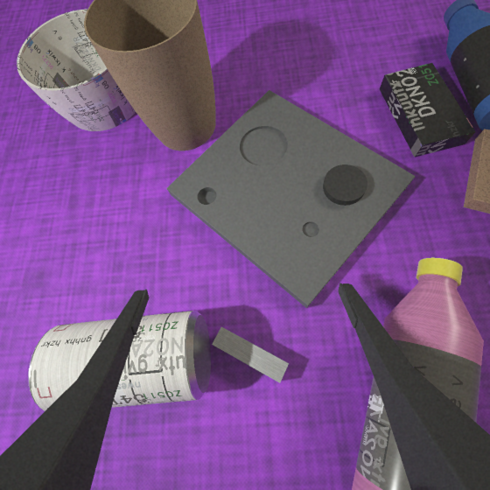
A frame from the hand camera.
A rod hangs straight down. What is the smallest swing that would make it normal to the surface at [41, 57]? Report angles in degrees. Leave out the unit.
86
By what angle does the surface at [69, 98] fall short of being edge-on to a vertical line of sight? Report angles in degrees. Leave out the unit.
2
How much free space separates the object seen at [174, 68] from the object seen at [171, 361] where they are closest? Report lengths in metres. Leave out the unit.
0.18
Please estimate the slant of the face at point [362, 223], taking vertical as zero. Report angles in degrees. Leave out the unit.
90
